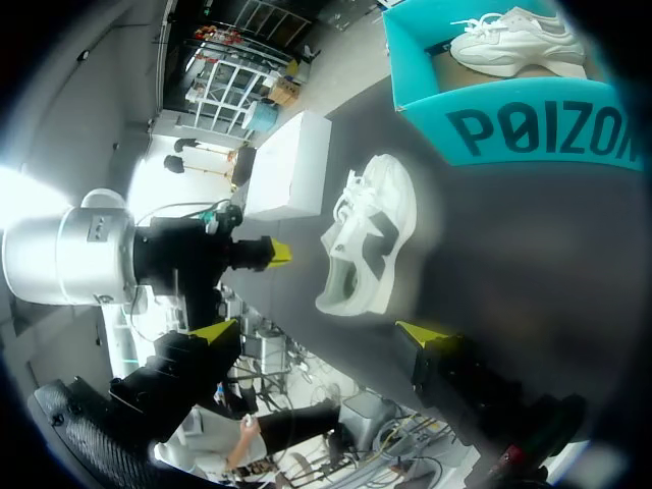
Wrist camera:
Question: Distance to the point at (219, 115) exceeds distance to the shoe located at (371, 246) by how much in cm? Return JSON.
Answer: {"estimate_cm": 347.4}

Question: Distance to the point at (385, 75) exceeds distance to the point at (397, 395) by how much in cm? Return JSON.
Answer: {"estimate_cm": 103.8}

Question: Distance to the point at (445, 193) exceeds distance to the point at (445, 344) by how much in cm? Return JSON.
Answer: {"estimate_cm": 21.7}

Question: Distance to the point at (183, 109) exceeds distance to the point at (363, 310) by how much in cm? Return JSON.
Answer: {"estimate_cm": 319.3}

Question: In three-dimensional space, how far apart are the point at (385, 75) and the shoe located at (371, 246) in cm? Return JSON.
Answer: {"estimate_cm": 182.3}

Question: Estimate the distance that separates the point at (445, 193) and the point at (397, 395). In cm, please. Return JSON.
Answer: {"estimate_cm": 36.1}

